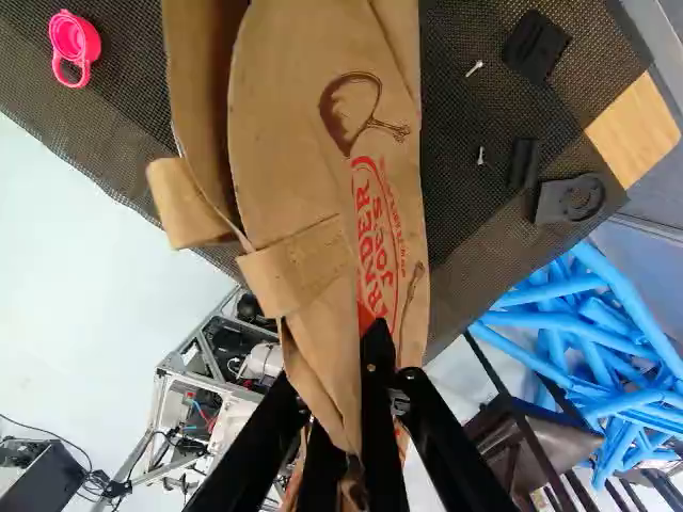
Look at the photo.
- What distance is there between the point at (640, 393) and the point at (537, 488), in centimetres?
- 59.2 centimetres
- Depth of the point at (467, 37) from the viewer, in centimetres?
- 29.7 centimetres
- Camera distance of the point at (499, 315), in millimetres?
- 1038 millimetres
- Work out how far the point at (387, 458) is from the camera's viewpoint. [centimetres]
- 8.9 centimetres
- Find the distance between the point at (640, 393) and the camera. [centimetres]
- 101.5 centimetres
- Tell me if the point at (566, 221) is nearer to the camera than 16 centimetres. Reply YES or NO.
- NO
